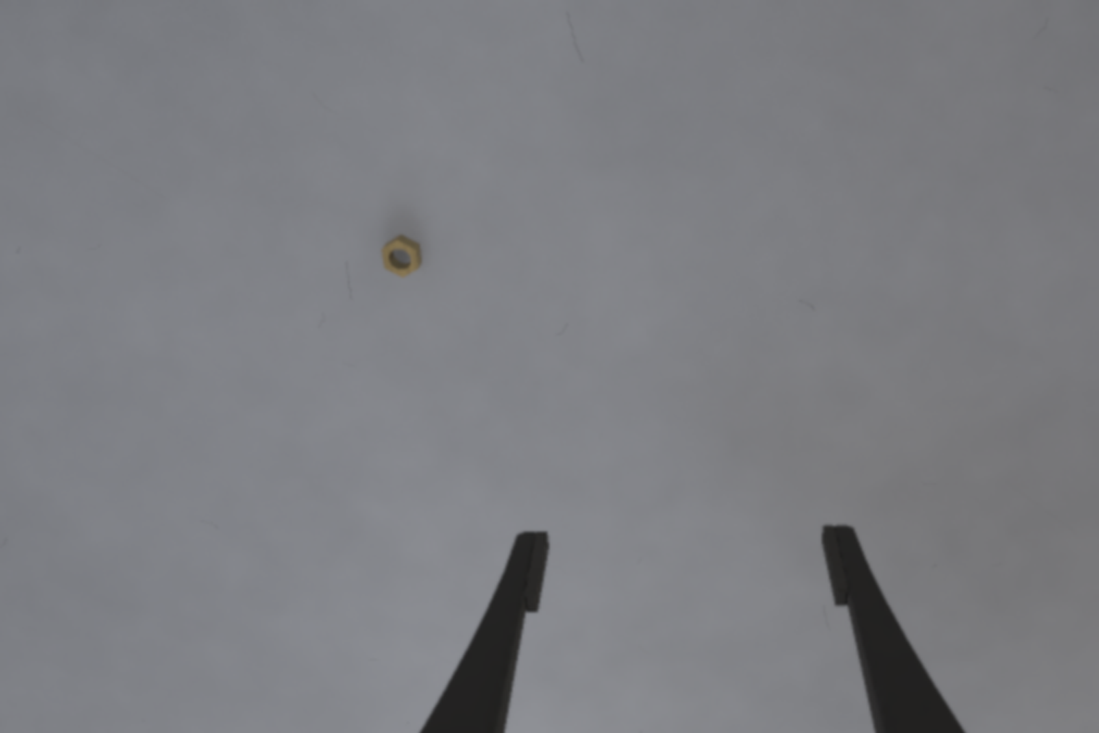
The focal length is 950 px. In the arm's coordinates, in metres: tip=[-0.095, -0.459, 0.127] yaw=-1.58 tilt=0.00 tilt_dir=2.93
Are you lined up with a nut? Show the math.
Nut: at (398, 265)
Spot straight below the gripper: (680, 290)
Gap right in the picture ≈ -0.079 m
Gap up in the picture ≈ 0.011 m
Picture right, in the arm's axes = (cos(yaw), sin(yaw)) = (cos(-1.58), sin(-1.58)) = (-0.009, -1.000)
Picture up, in the arm's axes = (-sin(yaw), cos(yaw)) = (1.000, -0.009)
Move = gap right × picture right + gap up × picture up = -0.079 × (-0.009, -1.000) + 0.011 × (1.000, -0.009) = (0.012, 0.079) m
New position = tip + move = (-0.095, -0.459) + (0.012, 0.079) = (-0.083, -0.380) m
Distance to move = √(0.012² + 0.079²) = 0.080 m
Lined up (within 0.02 m)? 0.080 ≥ 0.02, so no
